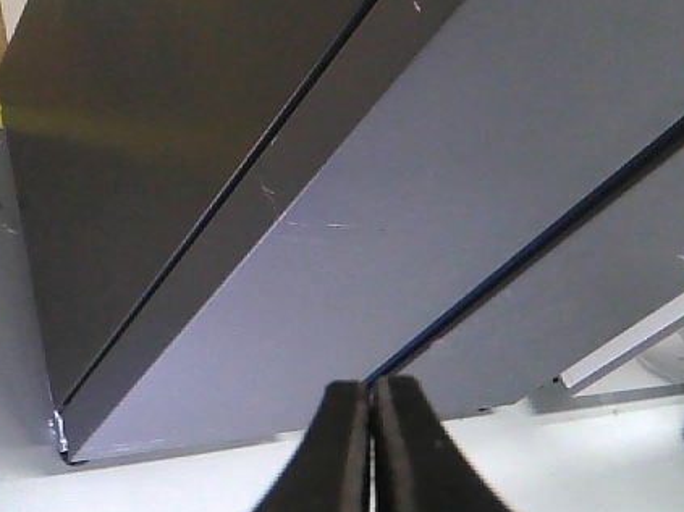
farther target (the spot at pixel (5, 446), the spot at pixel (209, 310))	the spot at pixel (5, 446)
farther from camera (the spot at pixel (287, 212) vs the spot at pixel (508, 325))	the spot at pixel (508, 325)
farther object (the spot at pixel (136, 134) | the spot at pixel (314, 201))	the spot at pixel (136, 134)
